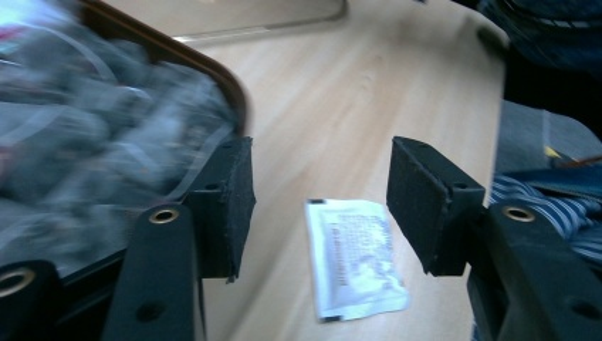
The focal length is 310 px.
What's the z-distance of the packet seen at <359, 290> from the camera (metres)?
roughly 0.165 metres
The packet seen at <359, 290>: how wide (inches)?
roughly 1.9 inches
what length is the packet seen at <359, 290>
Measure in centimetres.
roughly 6.7 centimetres
